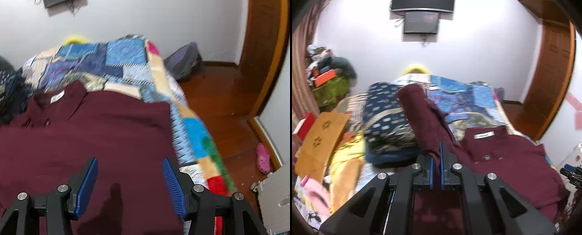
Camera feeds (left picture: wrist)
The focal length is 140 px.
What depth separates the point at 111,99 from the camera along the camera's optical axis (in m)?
0.299

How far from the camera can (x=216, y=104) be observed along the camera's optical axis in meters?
1.201

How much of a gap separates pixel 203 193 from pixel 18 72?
662mm

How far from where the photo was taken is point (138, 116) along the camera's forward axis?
274 mm

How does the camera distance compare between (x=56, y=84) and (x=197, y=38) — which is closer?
(x=56, y=84)

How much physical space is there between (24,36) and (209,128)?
2.017 metres

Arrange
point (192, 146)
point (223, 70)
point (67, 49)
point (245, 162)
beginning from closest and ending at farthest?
point (192, 146), point (67, 49), point (245, 162), point (223, 70)

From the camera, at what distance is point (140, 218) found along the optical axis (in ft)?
0.436

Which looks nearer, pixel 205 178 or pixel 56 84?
pixel 205 178

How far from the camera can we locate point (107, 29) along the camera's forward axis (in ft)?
4.037

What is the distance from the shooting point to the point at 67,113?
309mm

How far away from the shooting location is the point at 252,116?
3.132ft

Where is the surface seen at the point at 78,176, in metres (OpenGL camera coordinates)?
(-0.042, -0.038, -0.080)

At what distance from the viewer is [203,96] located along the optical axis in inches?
50.36

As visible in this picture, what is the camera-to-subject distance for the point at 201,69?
4.964 feet

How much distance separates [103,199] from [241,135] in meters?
1.140

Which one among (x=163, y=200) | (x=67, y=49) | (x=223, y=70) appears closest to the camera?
(x=163, y=200)

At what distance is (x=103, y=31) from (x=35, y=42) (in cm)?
77.0

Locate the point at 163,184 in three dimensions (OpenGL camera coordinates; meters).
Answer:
(0.026, -0.087, -0.172)

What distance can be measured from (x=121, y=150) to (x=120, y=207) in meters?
0.087

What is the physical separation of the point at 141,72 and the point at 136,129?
42.1 centimetres

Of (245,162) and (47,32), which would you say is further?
(47,32)

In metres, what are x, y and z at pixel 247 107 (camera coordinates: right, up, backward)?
(1.020, 0.117, -1.164)
